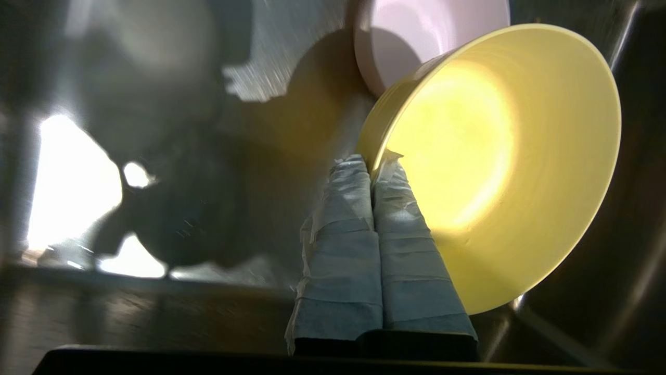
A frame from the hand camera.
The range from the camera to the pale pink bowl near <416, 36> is 27 centimetres.
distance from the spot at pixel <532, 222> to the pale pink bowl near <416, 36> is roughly 17 centimetres
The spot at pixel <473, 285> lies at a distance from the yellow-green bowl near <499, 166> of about 7 centimetres.
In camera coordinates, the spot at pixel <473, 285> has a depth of 19 centimetres.
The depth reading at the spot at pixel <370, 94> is 29 centimetres.
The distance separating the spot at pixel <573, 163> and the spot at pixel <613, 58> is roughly 28 centimetres.
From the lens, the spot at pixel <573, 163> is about 18 centimetres away.
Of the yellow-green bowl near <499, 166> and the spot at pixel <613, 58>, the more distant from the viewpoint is the spot at pixel <613, 58>.
